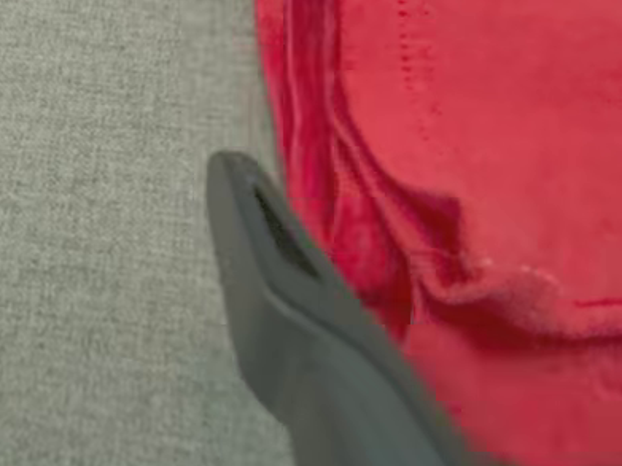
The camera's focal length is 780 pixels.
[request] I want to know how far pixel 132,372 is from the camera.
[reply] The depth is 132 millimetres.
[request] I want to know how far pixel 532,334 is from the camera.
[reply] The depth is 148 millimetres.
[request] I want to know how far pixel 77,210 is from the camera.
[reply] The depth is 143 millimetres.
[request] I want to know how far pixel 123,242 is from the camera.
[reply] The depth is 143 millimetres.
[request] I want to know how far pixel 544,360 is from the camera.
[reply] The depth is 149 millimetres.
